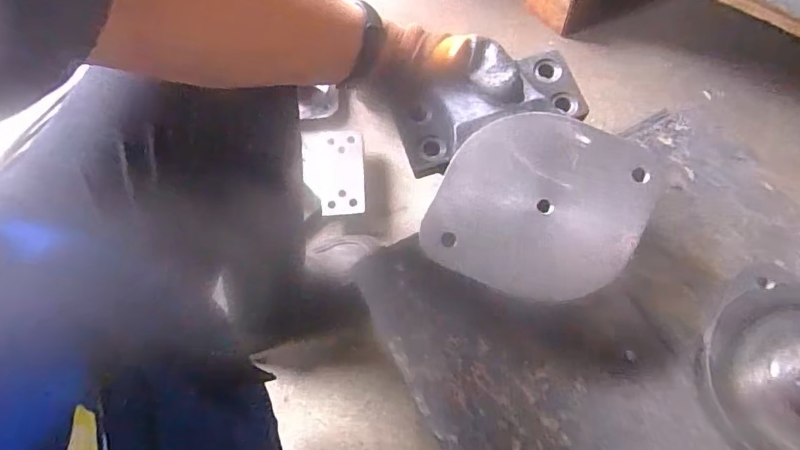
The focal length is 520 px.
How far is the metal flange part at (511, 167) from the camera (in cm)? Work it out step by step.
Endpoints: (412, 170), (657, 170)
True span ≈ 17.7 cm
Span in the image = 657 − 412 = 245 px
Depth = focal length × true span ÷ span in the image = 520 × 17.7 ÷ 245 = 37.6 cm
